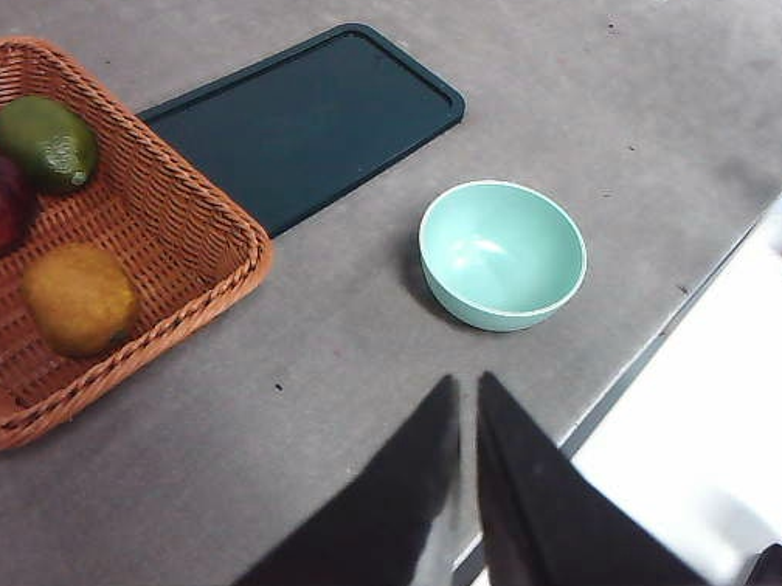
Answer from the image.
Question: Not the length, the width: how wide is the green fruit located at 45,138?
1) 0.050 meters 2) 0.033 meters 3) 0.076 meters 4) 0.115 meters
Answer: 1) 0.050 meters

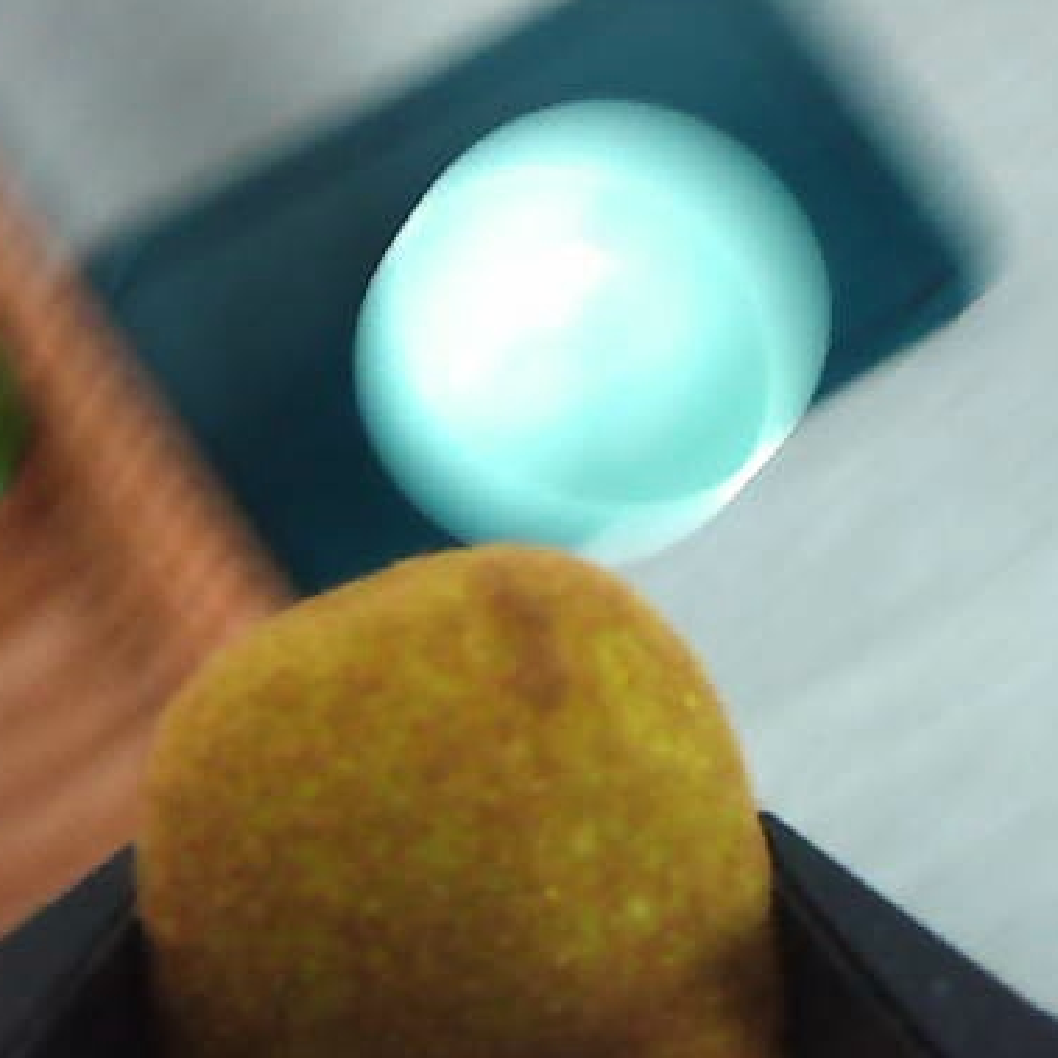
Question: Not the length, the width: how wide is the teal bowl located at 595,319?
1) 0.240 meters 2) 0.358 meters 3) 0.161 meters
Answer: 3) 0.161 meters

